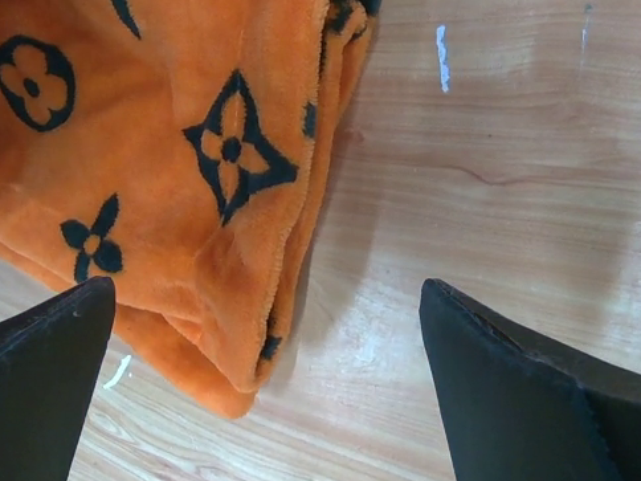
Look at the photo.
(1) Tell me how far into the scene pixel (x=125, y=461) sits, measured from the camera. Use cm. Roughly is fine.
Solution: approximately 31 cm
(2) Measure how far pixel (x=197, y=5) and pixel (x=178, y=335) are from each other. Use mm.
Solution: approximately 148 mm
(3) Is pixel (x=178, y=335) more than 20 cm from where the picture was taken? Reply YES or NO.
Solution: YES
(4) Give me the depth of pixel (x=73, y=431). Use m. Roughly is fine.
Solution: approximately 0.12 m
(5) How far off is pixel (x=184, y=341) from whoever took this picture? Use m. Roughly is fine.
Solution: approximately 0.24 m
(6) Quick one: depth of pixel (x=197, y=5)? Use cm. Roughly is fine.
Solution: approximately 20 cm
